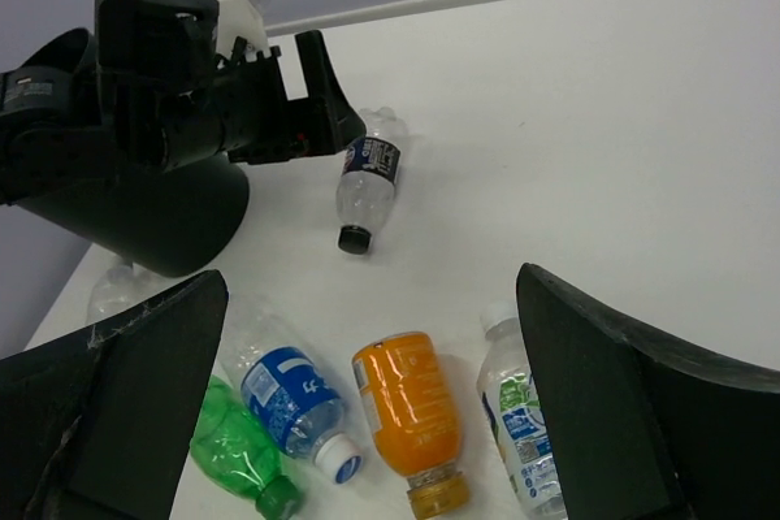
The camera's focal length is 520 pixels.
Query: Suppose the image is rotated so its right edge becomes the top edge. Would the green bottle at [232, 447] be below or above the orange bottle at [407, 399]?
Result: below
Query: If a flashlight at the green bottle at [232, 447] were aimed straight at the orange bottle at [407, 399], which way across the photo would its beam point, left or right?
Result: right
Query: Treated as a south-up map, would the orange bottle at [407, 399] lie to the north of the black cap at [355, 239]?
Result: yes
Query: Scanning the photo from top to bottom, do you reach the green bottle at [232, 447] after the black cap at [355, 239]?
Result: yes
